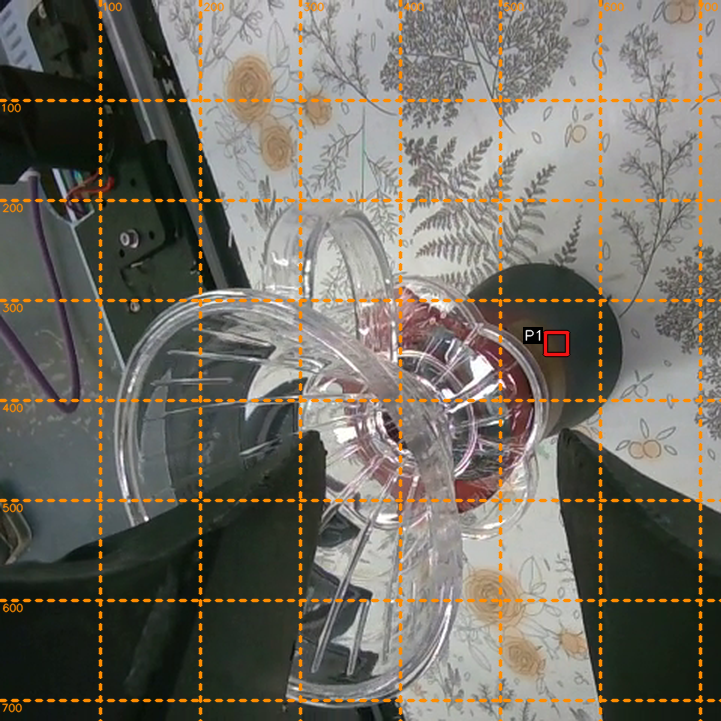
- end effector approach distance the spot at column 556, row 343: 0.086 meters
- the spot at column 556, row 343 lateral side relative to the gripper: right
